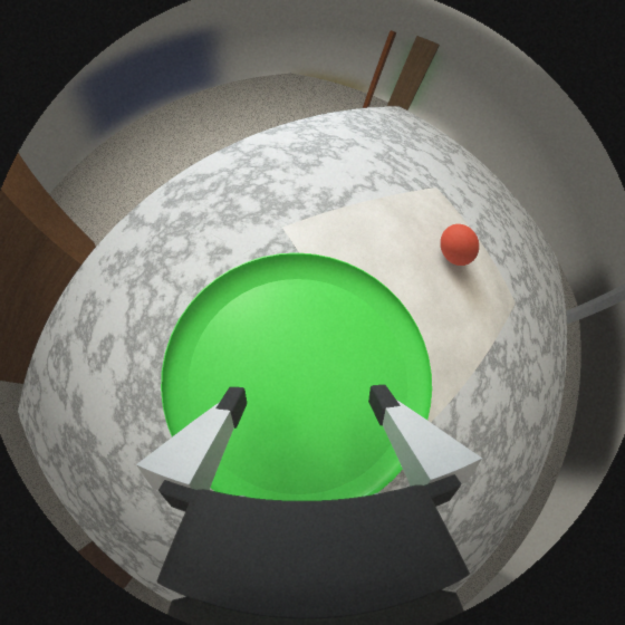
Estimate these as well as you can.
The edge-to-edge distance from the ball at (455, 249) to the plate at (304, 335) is 11.0 cm.
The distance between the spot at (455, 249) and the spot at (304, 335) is 20.8 cm.
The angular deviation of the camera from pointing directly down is 19 degrees.
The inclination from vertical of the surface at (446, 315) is 90 degrees.
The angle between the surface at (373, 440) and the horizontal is 0 degrees.
